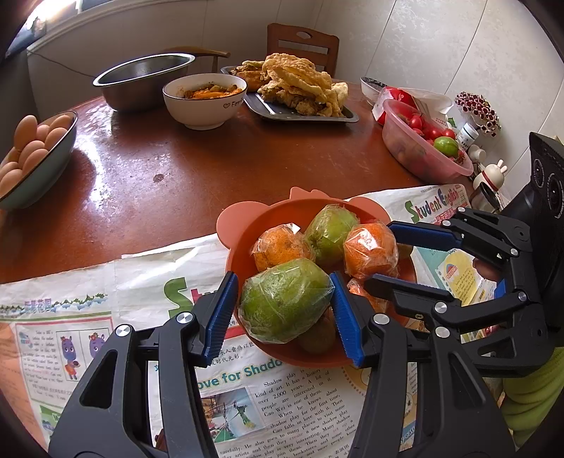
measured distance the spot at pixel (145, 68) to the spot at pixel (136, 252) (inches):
15.2
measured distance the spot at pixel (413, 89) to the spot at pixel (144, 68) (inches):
21.6
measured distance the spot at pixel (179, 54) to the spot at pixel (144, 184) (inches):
12.3
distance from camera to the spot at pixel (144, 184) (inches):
7.5
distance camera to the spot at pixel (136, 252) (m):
0.149
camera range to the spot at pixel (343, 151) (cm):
29.4
